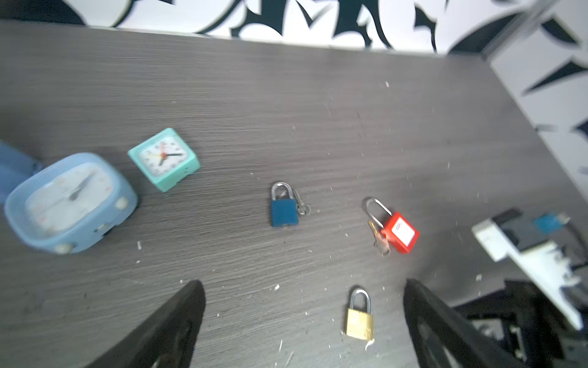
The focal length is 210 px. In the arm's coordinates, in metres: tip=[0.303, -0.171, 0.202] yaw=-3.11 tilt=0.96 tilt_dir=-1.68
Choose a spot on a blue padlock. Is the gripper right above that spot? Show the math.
Blue padlock: pixel (284, 207)
Spot straight below the gripper: (271, 292)
Gap right in the image: about 0.012 m
Gap up in the image: about 0.101 m
Image right, in the arm's axes = (cos(yaw), sin(yaw)) = (cos(-3.11), sin(-3.11)) = (-1.000, -0.032)
Image up, in the arm's axes = (-sin(yaw), cos(yaw)) = (0.032, -1.000)
Move = gap right * image right + gap up * image up = 0.012 * (-1.000, -0.032) + 0.101 * (0.032, -1.000) = (-0.009, -0.101) m
New position = tip + move = (0.303, -0.171) + (-0.009, -0.101) = (0.294, -0.272) m
Length of the move = sqrt((-0.009)^2 + (-0.101)^2) = 0.101 m
Lined up (within 0.02 m)? 0.101 >= 0.02, so no
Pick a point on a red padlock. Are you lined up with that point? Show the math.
Red padlock: pixel (398, 232)
Spot straight below the gripper: (271, 292)
Gap right in the image: about 0.185 m
Gap up in the image: about 0.072 m
Image right, in the arm's axes = (cos(yaw), sin(yaw)) = (cos(-3.11), sin(-3.11)) = (-1.000, -0.032)
Image up, in the arm's axes = (-sin(yaw), cos(yaw)) = (0.032, -1.000)
Move = gap right * image right + gap up * image up = 0.185 * (-1.000, -0.032) + 0.072 * (0.032, -1.000) = (-0.183, -0.078) m
New position = tip + move = (0.303, -0.171) + (-0.183, -0.078) = (0.120, -0.249) m
Length of the move = sqrt((-0.183)^2 + (-0.078)^2) = 0.199 m
Lined up (within 0.02 m)? 0.199 >= 0.02, so no
